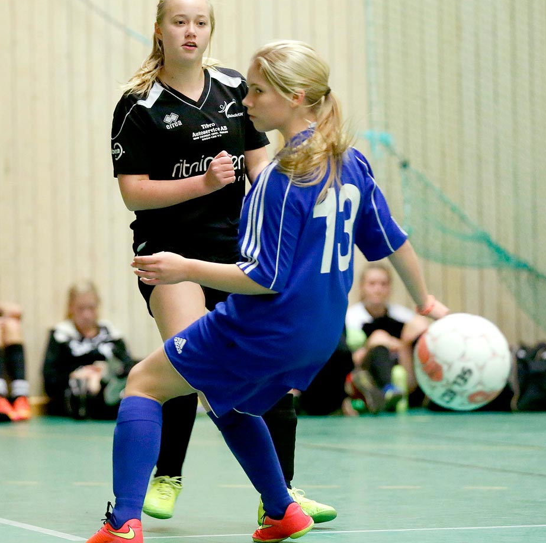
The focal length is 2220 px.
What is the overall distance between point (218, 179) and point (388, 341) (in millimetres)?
10430

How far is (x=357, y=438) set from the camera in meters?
12.8

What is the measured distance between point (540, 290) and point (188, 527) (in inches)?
438

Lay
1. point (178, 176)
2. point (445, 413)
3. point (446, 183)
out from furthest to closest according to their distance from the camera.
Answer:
point (446, 183), point (445, 413), point (178, 176)

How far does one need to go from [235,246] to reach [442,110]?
1160 centimetres

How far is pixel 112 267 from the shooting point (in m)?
17.8

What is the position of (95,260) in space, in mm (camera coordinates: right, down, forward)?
(-1414, -85, 17737)

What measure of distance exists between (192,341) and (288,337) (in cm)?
29

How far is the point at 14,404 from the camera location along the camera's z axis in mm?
16133

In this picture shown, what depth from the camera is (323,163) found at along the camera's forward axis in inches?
229

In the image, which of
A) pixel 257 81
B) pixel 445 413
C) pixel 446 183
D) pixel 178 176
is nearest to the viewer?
pixel 257 81

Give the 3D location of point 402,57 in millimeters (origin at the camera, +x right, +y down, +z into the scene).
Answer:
(1092, -1801, 18679)

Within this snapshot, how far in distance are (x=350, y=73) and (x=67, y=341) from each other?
3827mm

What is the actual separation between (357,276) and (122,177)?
1136cm

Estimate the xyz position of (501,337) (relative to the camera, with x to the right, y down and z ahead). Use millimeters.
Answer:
(1365, 396, 13295)

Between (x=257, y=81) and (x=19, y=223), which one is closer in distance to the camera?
(x=257, y=81)

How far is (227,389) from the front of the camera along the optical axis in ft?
19.3

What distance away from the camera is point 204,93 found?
746cm

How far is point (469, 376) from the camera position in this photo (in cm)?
1200

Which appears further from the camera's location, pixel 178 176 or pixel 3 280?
pixel 3 280

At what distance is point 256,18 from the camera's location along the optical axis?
1845cm

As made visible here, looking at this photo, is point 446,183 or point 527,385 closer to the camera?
point 527,385

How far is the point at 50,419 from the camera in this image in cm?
1627
